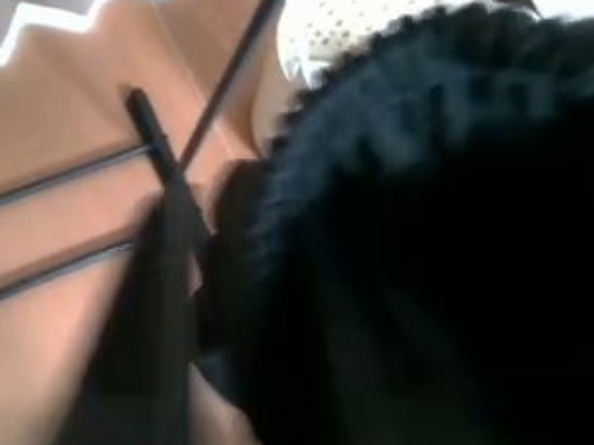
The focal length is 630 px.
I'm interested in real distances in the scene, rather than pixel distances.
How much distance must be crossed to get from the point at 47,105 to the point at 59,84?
0.180 feet

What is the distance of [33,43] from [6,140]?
229 millimetres

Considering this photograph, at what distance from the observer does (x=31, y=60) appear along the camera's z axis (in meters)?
1.232

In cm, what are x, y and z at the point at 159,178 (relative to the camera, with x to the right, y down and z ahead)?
(-27.7, -8.8, 123.7)

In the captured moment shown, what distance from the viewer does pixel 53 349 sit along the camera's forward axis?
1.076m

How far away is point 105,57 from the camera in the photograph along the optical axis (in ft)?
4.238

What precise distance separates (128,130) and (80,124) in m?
0.098

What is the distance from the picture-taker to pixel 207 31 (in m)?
1.399

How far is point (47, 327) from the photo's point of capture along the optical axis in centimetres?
108.3

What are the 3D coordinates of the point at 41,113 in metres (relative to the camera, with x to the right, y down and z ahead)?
(-0.513, -0.221, 1.203)

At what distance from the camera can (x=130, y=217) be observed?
46.97 inches

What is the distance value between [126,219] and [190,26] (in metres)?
0.484

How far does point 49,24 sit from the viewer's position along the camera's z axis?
126.6cm

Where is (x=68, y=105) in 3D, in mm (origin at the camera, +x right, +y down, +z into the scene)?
(-465, -240, 1229)

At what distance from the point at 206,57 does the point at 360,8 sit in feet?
1.113

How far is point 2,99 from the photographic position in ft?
3.883

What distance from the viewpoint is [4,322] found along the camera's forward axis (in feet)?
3.472
